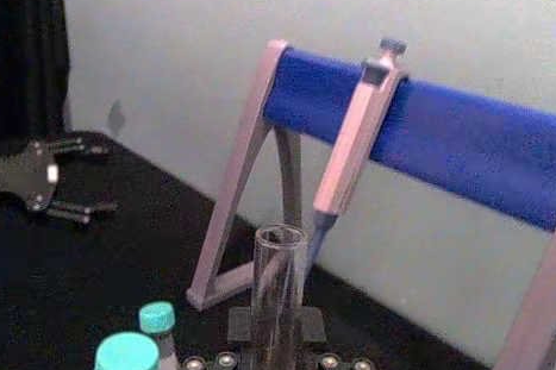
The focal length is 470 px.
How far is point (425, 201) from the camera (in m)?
0.480
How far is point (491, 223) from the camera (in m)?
0.438
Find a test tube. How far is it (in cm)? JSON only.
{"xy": [281, 339], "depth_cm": 14.5}
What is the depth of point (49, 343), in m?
0.433
